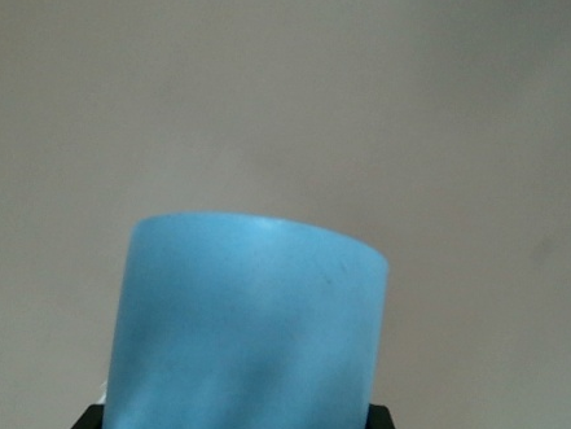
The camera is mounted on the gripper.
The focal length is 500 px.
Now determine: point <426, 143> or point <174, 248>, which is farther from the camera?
Point <426, 143>, I'd say.
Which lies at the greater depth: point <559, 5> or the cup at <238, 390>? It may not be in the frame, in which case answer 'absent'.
Probably point <559, 5>.
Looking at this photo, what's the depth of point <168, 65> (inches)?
17.8 inches, roughly.
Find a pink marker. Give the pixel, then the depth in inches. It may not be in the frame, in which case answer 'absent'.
absent
